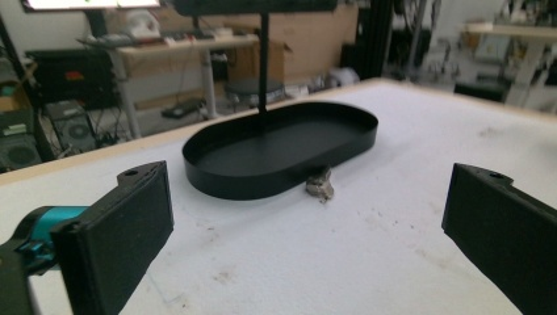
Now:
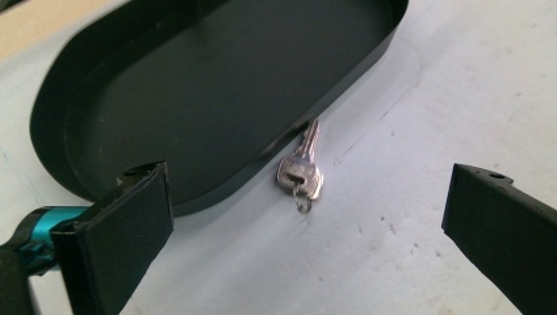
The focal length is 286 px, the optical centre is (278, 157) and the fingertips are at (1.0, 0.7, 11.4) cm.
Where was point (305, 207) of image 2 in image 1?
[323, 201]
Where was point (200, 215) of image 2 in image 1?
[257, 201]
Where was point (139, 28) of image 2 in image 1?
[232, 133]
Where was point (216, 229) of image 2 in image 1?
[268, 206]
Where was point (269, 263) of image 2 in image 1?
[301, 222]
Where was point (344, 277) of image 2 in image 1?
[349, 231]
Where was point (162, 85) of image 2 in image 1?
[241, 154]
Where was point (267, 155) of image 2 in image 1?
[297, 175]
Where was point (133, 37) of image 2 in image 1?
[228, 136]
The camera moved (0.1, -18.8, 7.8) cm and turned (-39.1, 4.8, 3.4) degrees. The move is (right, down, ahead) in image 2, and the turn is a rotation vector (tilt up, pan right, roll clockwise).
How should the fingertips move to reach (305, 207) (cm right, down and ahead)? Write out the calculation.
Same point in image 1: (323, 201)
Lens distortion: small
Without the rotation = (323, 201) rotated by (39.1, -4.8, -3.4) degrees = (299, -12)
Disparity in y = -12 − 207 = -219 px
Pixels from centre = -12 − 157 = -169 px
Depth = (focal length × move down − pixels from centre × move ahead) ÷ disparity = (286 × (-18.8) − (-169) × 7.8) ÷ (-219) = (-5376.8 − (-1318.2)) ÷ (-219) = -4058.6 ÷ (-219) = 18.5 cm
Right of the camera = (x − centre x) × depth ÷ focal length = (305 − 278) × 18.5 ÷ 286 = 1.7 cm
Down from the camera = (y − centre y) × depth ÷ focal length = (207 − 157) × 18.5 ÷ 286 = 3.2 cm
From the fingertips = (right, down, depth) − fingertips = (1.7, 3.2, 18.5) − (1.0, 0.7, 11.4) = (0.7, 2.5, 7.1) cm
Would closing now pinch that exact spot? no
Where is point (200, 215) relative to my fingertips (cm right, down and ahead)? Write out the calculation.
Same point in image 1: (257, 201)
Lens distortion: small
Without the rotation = (257, 201) rotated by (39.1, -4.8, -3.4) degrees = (223, -9)
Disparity in y = -9 − 215 = -224 px
Pixels from centre = -9 − 157 = -166 px
Depth = (focal length × move down − pixels from centre × move ahead) ÷ disparity = (286 × (-18.8) − (-166) × 7.8) ÷ (-224) = (-5376.8 − (-1294.8)) ÷ (-224) = -4082 ÷ (-224) = 18.2 cm
Right of the camera = (x − centre x) × depth ÷ focal length = (200 − 278) × 18.2 ÷ 286 = -5.0 cm
Down from the camera = (y − centre y) × depth ÷ focal length = (215 − 157) × 18.2 ÷ 286 = 3.7 cm
From the fingertips = (right, down, depth) − fingertips = (-5.0, 3.7, 18.2) − (1.0, 0.7, 11.4) = (-6.0, 3.0, 6.8) cm
Would closing now pinch that exact spot? no
